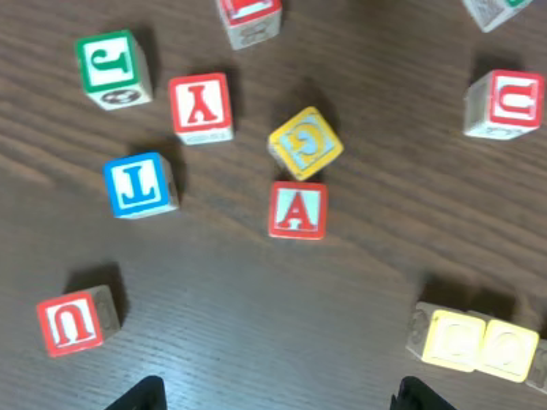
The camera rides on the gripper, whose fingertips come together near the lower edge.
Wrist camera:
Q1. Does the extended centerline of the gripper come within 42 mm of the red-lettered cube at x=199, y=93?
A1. no

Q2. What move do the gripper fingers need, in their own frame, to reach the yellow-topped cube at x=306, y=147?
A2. right: 16 mm, up: 15 mm, forward: 166 mm

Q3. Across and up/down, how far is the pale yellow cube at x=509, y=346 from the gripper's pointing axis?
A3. right: 129 mm, down: 85 mm

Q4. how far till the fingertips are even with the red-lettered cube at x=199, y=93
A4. roughly 176 mm

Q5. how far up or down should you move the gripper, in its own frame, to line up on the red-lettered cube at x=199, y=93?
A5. up: 41 mm

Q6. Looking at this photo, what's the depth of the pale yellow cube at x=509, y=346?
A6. roughly 244 mm

